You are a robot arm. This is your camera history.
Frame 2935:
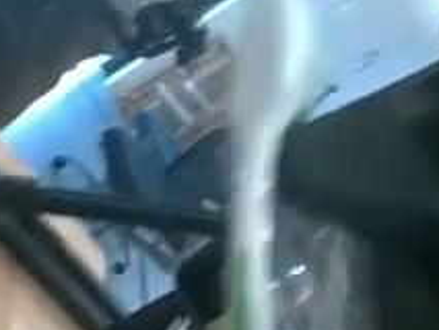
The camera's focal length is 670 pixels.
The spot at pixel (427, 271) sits 15.7 centimeters from the camera.
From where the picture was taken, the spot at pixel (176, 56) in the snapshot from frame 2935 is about 197.0 centimeters away.
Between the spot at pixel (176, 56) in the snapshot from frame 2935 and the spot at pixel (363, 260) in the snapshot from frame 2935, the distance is 186.1 centimeters.
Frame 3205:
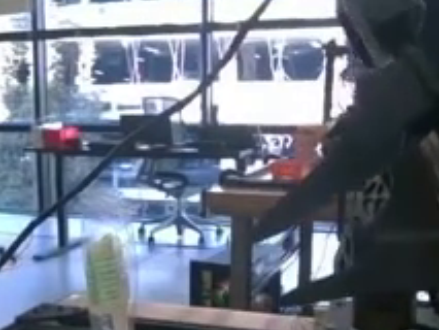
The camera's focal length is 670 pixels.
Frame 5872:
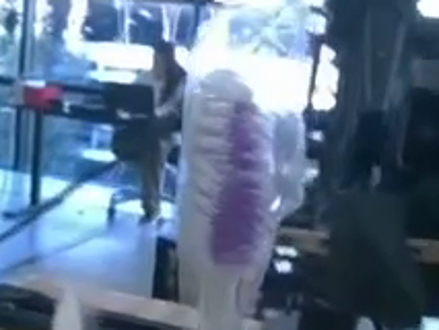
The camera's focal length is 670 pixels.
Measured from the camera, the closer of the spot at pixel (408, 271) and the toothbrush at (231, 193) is the toothbrush at (231, 193).
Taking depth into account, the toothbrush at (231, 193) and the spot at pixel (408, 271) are 18.9 centimeters apart.
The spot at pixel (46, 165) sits 488.0 centimeters from the camera.
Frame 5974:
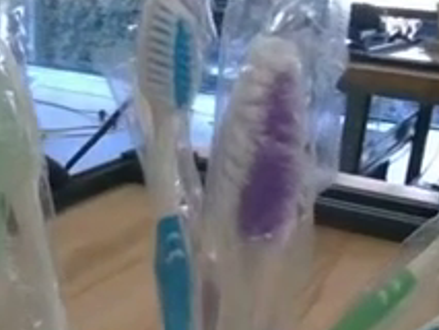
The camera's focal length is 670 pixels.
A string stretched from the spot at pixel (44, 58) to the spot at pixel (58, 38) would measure 22.1 centimeters.
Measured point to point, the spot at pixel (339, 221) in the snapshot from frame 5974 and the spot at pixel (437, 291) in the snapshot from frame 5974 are 39.6 centimeters apart.
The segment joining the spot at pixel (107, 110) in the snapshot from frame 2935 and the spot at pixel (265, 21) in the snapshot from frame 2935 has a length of 383.3 centimeters.
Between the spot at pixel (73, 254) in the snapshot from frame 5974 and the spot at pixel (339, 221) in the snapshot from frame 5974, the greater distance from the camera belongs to the spot at pixel (339, 221) in the snapshot from frame 5974.
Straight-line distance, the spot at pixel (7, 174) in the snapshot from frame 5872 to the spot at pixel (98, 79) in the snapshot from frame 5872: 99.8 centimeters.
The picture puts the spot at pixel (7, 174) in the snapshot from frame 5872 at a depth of 492.5 centimeters.
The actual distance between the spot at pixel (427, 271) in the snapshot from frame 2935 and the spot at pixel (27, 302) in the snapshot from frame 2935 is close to 50.1 centimeters.
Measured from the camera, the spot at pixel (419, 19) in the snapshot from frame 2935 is 397.5 centimeters away.
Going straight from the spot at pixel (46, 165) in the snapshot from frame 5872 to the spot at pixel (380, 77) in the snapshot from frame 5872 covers 459.7 centimeters.
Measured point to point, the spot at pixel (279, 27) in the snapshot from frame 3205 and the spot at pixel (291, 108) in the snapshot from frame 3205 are 52.5 centimeters apart.
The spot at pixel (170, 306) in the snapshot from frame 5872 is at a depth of 82.4 centimeters.
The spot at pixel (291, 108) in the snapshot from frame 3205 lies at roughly 453.5 centimeters from the camera.
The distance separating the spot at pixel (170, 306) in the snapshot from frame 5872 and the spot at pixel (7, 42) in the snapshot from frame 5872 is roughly 450.5 centimeters.
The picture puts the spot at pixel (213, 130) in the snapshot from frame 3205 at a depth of 452.4 centimeters.
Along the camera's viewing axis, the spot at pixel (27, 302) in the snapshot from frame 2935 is 59.3 centimeters out.
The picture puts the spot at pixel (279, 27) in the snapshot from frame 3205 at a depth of 452.0 centimeters.
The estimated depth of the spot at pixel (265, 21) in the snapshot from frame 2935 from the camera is 11.7 centimeters.
